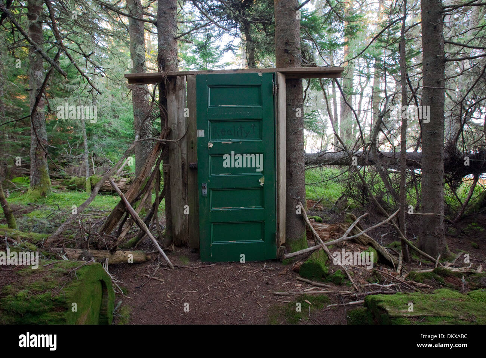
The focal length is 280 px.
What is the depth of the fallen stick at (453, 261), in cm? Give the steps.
Opposite edges: (444, 267), (462, 253)
Actual size ≈ 41.9 cm
Size in pixels = √((462 - 444)² + (267 - 253)²) = 23 px
Depth = focal length · actual size / size in pixels = 280 · 41.9 / 23 = 510.1 cm
